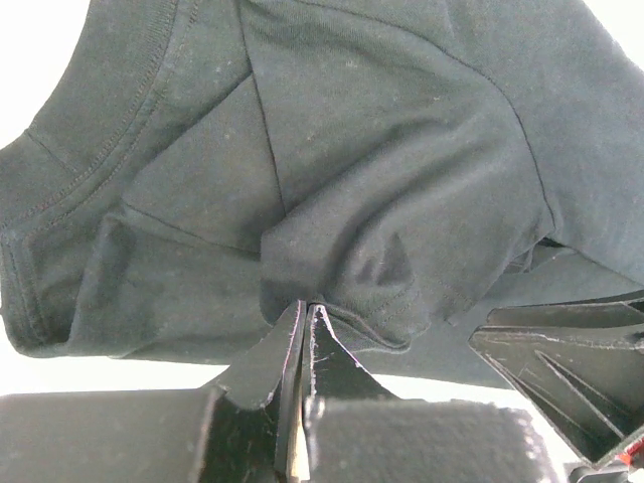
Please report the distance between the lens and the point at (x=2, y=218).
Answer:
It's about 15.2 centimetres away.
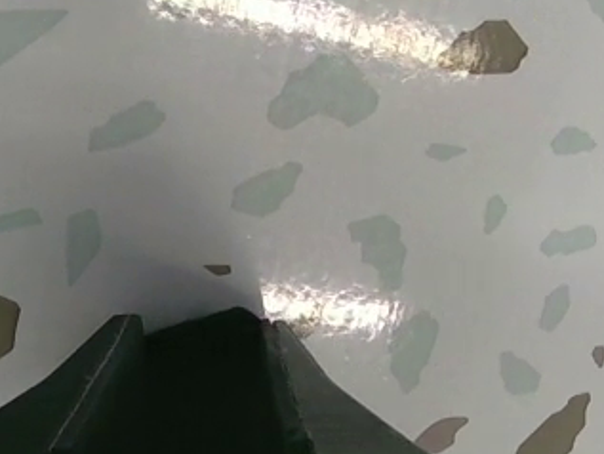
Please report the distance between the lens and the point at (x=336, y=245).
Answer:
It's about 15.7 centimetres away.
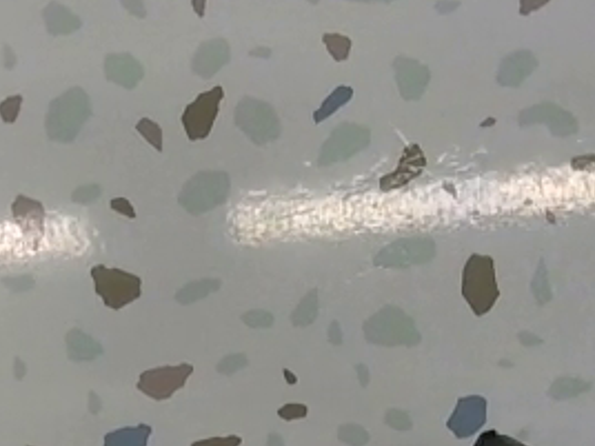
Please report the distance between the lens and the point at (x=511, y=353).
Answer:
It's about 30.1 centimetres away.
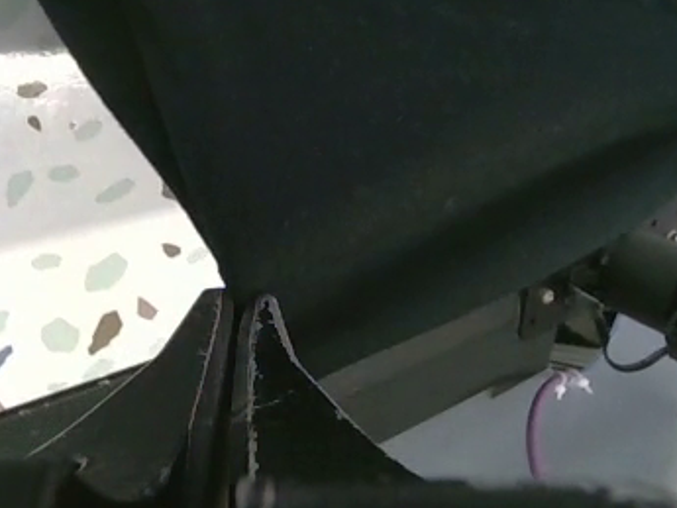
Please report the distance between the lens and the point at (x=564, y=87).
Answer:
It's about 25.1 centimetres away.
